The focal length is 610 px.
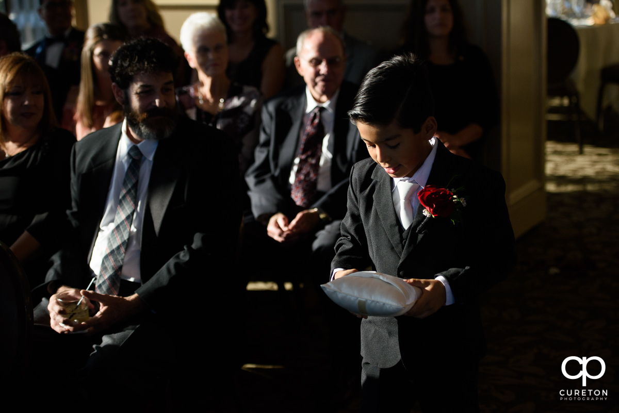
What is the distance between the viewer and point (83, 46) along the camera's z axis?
3535 millimetres

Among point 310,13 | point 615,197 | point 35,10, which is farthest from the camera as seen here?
point 35,10

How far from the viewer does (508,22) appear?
3.74 meters

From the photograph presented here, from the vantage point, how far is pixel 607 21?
24.9ft

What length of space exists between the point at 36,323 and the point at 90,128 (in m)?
1.42

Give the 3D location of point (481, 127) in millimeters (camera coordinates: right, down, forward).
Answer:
(988, -458, 3535)

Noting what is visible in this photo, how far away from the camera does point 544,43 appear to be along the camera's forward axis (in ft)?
13.8

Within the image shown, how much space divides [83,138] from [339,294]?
1361mm

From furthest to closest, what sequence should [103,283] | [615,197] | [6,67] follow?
1. [615,197]
2. [6,67]
3. [103,283]

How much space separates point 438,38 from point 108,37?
6.05ft

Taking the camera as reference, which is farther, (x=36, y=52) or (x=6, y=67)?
(x=36, y=52)

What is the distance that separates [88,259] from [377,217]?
45.8 inches

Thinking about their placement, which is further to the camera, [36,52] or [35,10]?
[35,10]

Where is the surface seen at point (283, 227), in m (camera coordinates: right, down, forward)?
(-0.11, 0.09, 2.71)

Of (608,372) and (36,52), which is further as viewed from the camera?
(36,52)

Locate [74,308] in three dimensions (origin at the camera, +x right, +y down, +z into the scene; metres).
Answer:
(-0.75, 0.32, 1.95)

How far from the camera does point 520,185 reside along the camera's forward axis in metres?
4.16

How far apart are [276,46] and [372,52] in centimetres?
59

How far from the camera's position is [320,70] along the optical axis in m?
2.92

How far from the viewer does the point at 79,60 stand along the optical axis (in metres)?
3.91

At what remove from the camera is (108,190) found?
2188 mm

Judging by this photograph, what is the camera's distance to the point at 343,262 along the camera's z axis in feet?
5.35

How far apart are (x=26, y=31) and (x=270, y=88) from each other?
3.60 metres
